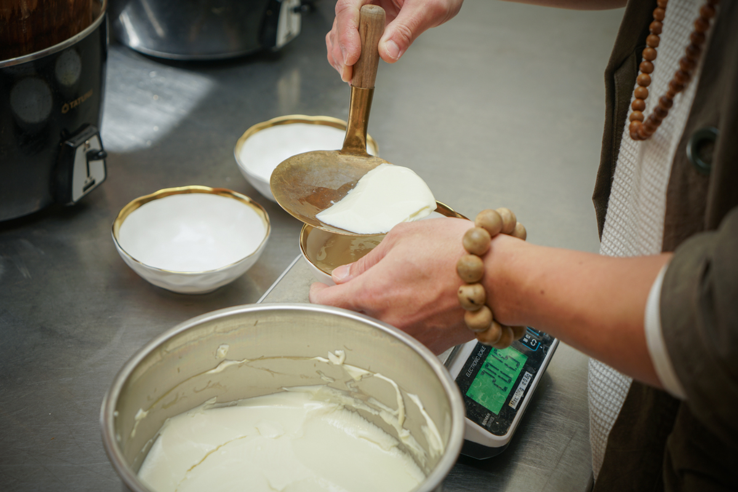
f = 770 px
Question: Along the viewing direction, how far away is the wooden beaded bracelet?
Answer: 46 cm

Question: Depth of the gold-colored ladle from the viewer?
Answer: 64 cm

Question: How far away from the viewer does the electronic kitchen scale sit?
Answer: 54 cm

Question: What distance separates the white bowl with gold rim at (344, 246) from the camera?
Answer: 61 cm

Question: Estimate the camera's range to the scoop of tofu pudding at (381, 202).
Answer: 59 cm

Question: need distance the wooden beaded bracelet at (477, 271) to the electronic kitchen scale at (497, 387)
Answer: 12 cm

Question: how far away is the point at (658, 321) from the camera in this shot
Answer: 39 cm

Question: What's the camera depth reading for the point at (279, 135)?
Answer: 81 cm

